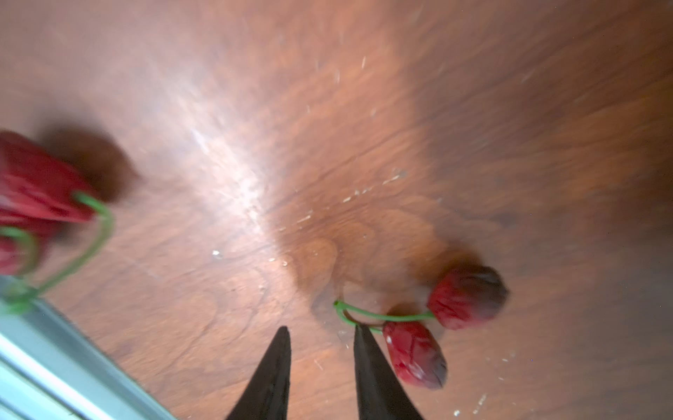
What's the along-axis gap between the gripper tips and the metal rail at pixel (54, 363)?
I'd say 0.9in.

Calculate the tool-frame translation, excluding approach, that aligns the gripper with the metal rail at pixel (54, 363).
Aligning the claw with the metal rail at pixel (54, 363) in the gripper's own frame takes 6.0in left and 1.9in down.

